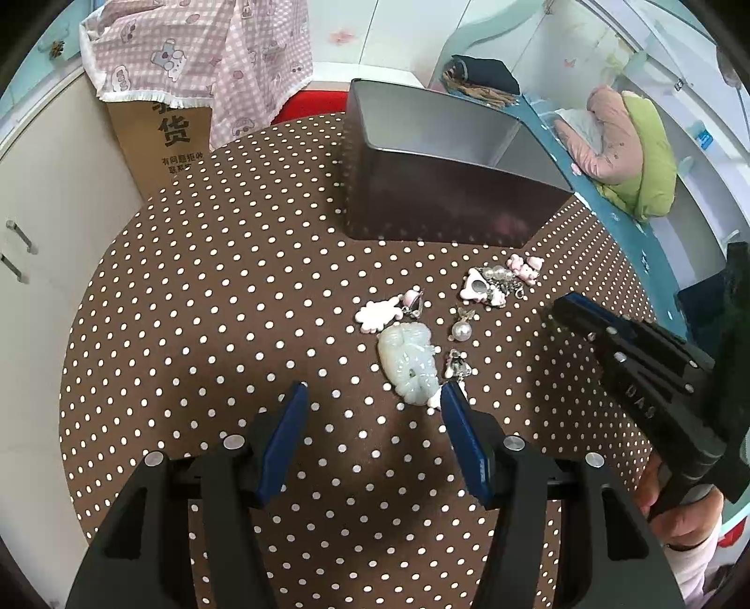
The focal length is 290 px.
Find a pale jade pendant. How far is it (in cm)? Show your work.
Pixel: (409, 366)
Edges: (400, 323), (418, 405)
Span in the image = sqrt((418 - 400)**2 + (405 - 323)**2) = 84 px
Actual span ~ 4.4 cm
Distance from the camera = focal length * actual span / span in the image = 290 * 4.4 / 84 = 15.2 cm
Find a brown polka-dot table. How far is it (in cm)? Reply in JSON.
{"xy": [211, 291], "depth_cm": 14.5}
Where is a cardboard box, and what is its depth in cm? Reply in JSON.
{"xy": [160, 141], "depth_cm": 56.7}
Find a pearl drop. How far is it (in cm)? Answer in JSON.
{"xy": [462, 330], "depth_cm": 15.9}
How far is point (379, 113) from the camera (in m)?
0.179
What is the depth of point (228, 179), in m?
0.178
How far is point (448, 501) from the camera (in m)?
0.126
